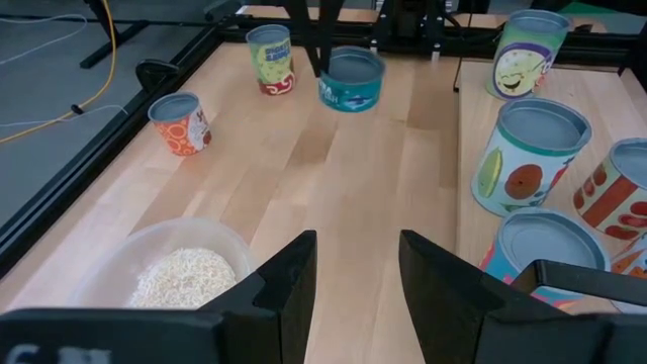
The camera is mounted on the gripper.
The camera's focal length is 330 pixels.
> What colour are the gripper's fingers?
The gripper's fingers are black.
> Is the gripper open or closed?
It is open.
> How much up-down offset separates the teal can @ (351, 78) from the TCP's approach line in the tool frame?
4.4 cm up
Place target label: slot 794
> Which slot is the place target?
The place target is slot 794.
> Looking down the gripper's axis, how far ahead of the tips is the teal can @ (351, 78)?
24.2 cm
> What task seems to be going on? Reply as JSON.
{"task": "sorting or moving cans on a tabletop"}
